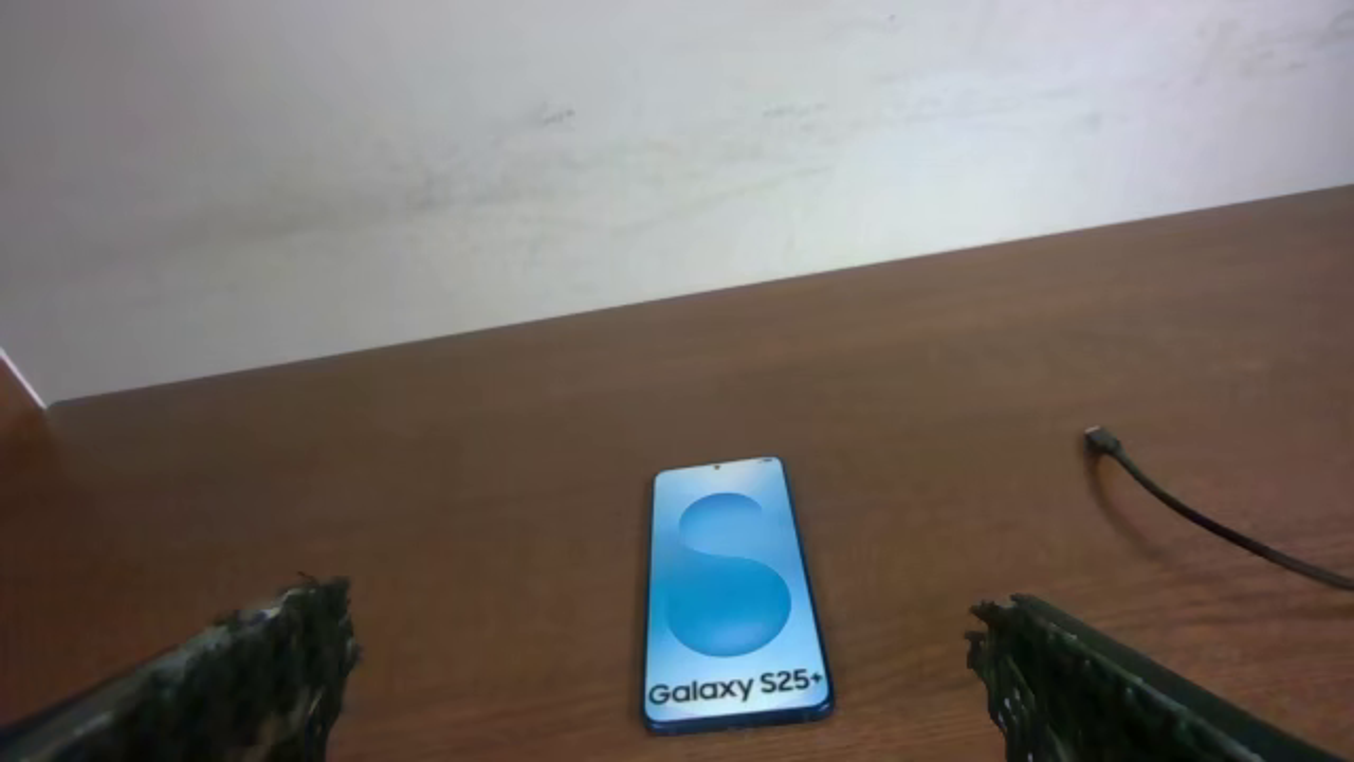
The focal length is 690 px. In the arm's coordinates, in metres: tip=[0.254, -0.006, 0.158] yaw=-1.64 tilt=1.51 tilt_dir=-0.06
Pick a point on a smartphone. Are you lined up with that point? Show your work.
Smartphone: at (735, 657)
Going straight down, the gripper lands: below the image
Error right in the image ≈ -0.003 m
Error up in the image ≈ 0.123 m
Image right, in the arm's axes = (cos(yaw), sin(yaw)) = (cos(-1.64), sin(-1.64)) = (-0.069, -0.998)
Image up, in the arm's axes = (-sin(yaw), cos(yaw)) = (0.998, -0.069)
Move = error right · image right + error up · image up = -0.003 · (-0.069, -0.998) + 0.123 · (0.998, -0.069) = (0.123, -0.005) m
Target = tip + move = (0.254, -0.006) + (0.123, -0.005) = (0.377, -0.011) m
Distance to move = √(0.123² + (-0.005)²) = 0.123 m
Lined up (within 0.02 m)? 0.123 ≥ 0.02, so no
